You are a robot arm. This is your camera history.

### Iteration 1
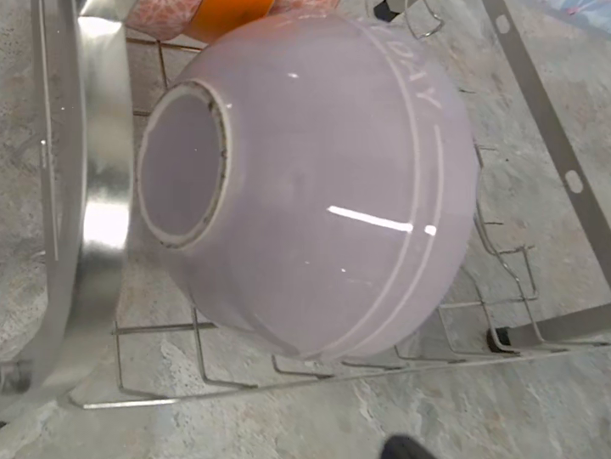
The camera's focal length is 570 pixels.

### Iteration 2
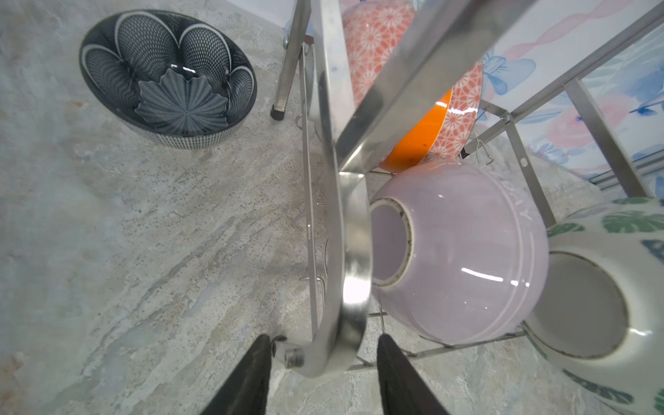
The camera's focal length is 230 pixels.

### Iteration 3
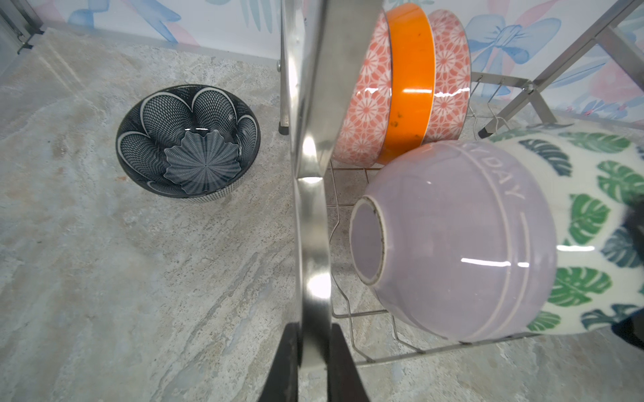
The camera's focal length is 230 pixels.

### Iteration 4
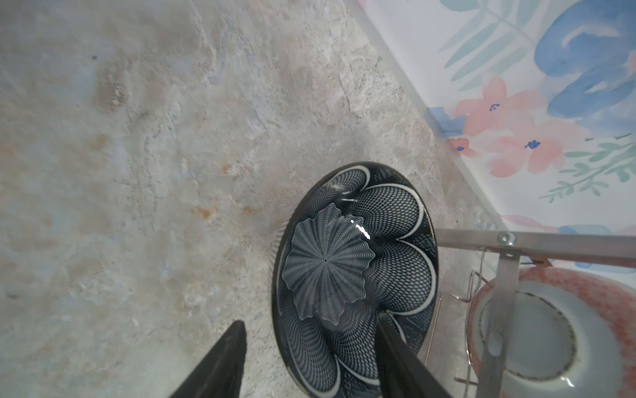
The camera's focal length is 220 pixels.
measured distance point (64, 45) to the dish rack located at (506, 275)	279 millimetres
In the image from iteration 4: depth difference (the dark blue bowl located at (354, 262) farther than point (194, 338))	40 millimetres
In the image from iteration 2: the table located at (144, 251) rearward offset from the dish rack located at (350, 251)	103 millimetres
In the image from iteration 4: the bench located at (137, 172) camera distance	115 millimetres
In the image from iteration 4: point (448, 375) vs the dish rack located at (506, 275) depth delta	100 millimetres
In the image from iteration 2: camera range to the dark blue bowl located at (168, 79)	214 millimetres
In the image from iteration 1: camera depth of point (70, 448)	228 millimetres
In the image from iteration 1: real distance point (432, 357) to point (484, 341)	48 millimetres
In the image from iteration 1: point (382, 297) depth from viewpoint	179 millimetres
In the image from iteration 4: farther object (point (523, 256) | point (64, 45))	point (523, 256)
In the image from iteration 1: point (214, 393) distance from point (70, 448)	72 millimetres
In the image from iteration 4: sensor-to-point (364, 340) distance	140 millimetres
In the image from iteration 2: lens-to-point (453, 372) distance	246 millimetres
